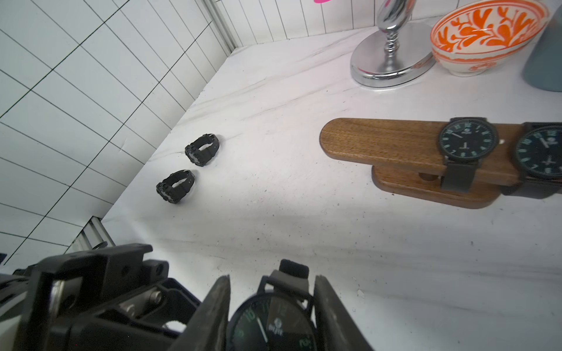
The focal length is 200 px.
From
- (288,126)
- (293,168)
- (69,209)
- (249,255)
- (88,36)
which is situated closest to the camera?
(249,255)

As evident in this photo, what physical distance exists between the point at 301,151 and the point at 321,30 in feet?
1.340

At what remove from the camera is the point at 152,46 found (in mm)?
597

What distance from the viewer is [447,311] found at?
19.5 cm

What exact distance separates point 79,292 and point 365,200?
29.5cm

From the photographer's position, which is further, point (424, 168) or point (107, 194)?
point (107, 194)

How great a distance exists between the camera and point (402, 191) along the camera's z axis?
257mm

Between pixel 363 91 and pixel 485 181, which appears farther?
pixel 363 91

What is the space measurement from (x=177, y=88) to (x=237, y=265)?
0.615 meters

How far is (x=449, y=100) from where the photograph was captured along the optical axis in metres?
0.299

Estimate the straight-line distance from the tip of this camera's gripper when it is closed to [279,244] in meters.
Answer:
0.213

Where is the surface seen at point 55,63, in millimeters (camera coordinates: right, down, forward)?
(-507, -244, 457)

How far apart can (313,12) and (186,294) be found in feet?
2.181

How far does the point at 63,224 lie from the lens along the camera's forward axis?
53.0 centimetres

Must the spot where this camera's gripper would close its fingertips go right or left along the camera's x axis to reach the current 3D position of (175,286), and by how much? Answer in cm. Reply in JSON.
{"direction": "left", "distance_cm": 6.9}

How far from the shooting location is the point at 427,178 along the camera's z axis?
9.40 inches

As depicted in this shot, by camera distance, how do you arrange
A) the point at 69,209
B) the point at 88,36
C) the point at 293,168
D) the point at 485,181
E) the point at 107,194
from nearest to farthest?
the point at 485,181
the point at 293,168
the point at 88,36
the point at 69,209
the point at 107,194

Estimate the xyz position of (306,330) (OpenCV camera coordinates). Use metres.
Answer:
(0.014, 0.058, 0.079)

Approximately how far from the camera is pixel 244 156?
435 millimetres

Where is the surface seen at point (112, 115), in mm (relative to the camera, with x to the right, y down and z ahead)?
(-456, -160, 559)

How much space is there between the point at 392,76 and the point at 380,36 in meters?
0.108

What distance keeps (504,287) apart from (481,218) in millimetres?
63

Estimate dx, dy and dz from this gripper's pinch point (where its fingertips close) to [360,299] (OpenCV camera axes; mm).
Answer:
(101, 84, 134)

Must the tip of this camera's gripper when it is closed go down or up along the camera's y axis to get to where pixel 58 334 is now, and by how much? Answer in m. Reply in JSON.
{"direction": "down", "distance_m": 0.019}

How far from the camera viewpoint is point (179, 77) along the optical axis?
67.6 centimetres

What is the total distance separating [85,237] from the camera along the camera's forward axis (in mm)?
545

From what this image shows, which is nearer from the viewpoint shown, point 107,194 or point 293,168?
point 293,168
